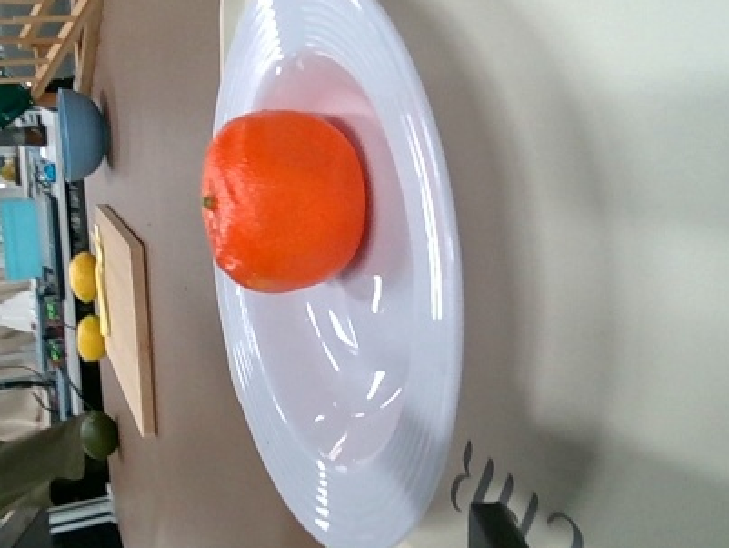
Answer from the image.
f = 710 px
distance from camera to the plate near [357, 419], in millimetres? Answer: 301 millimetres.
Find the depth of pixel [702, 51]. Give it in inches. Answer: 6.0 inches.
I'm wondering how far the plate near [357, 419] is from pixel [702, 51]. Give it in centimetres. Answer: 19.9 centimetres.
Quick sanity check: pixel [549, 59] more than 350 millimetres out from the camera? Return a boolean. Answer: False
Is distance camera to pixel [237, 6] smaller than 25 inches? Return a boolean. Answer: True
